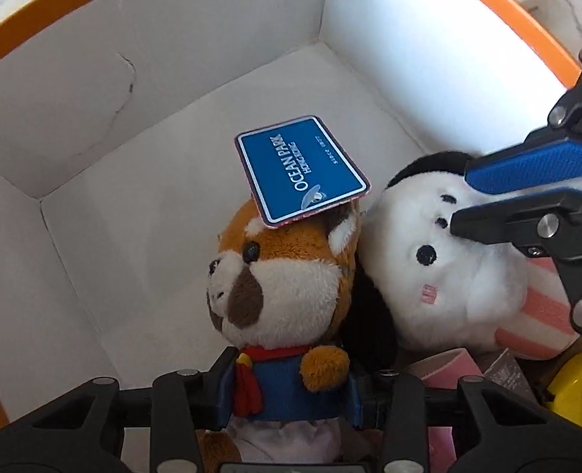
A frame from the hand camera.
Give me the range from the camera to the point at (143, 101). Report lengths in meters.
About 0.19 meters
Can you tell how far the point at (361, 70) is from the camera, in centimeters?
About 22 centimeters
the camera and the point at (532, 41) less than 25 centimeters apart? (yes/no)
Yes
